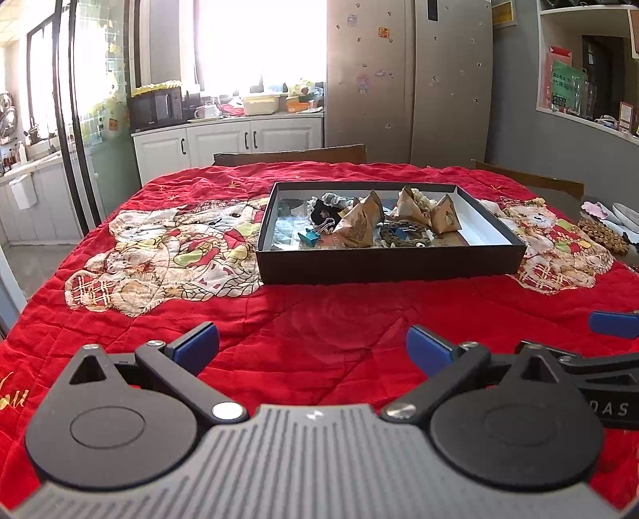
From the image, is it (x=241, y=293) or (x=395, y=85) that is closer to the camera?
(x=241, y=293)

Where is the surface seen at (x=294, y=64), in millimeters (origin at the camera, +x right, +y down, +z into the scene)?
(-158, -1404, 1874)

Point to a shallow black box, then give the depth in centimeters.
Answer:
[383, 268], 30.1 centimeters

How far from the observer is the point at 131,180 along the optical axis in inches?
75.09

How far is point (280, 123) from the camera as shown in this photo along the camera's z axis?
5.631 feet

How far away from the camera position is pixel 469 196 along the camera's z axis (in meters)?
0.438

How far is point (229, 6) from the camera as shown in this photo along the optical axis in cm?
162.5

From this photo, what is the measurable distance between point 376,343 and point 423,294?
0.286 feet

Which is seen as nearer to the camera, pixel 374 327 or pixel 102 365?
pixel 102 365

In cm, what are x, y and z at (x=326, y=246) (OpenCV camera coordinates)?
(1.2, -1.0, 36.4)

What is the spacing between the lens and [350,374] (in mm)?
213

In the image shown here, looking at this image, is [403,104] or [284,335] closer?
[284,335]

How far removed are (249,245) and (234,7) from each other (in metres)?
2.328

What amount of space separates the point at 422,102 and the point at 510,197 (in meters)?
1.010

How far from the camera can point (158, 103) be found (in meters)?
1.617

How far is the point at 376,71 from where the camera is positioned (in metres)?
1.237

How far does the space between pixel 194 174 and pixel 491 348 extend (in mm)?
663

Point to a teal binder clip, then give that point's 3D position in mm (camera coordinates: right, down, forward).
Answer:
(310,238), at (-7, -18, 355)

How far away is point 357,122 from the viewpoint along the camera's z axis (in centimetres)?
137.8
